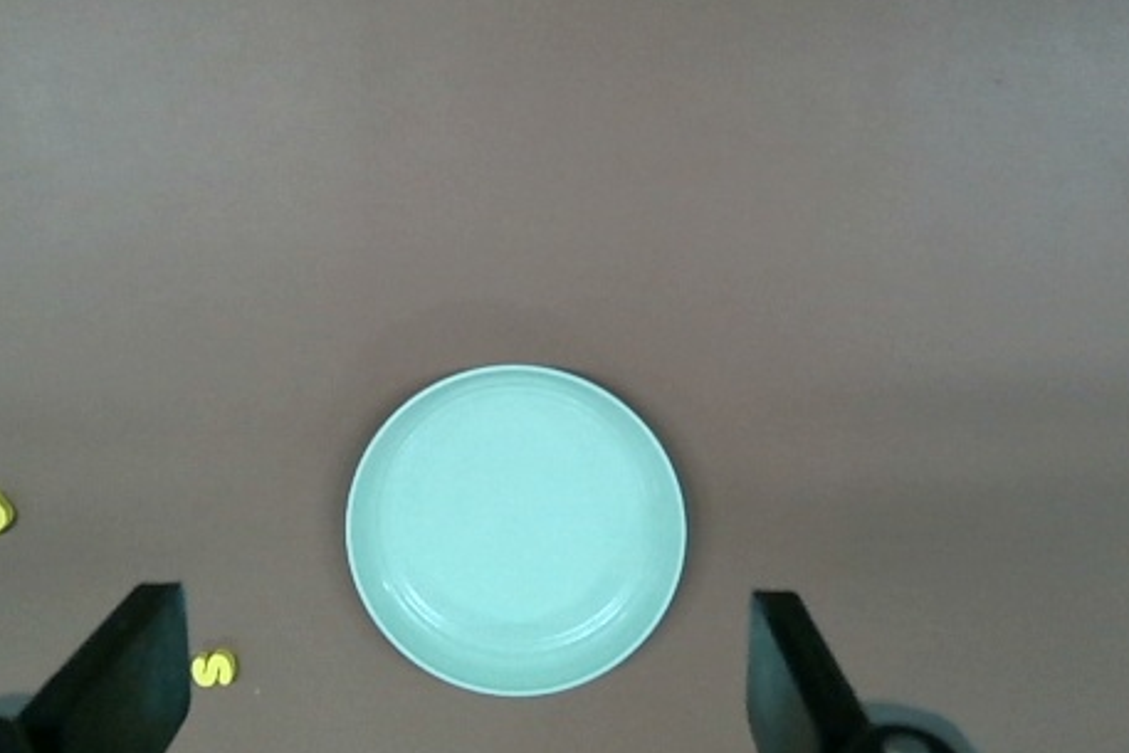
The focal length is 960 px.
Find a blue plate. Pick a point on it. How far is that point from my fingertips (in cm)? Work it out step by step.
Where the fingertips would meet: at (476, 611), depth ≈ 16.4 cm
Blue plate: at (515, 504), depth ≈ 57.4 cm
Ahead = object depth - fingertip depth = 57.4 - 16.4 = 41.0 cm
Right of the fingertips ≈ -0.4 cm
Down from the fingertips ≈ 8.5 cm
Total distance = √(ahead² + right² + down²) = √(41.0² + (-0.4)² + 8.5²) = 41.9 cm
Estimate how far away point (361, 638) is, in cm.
58.8
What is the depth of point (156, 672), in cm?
13.8
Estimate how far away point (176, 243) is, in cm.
57.5
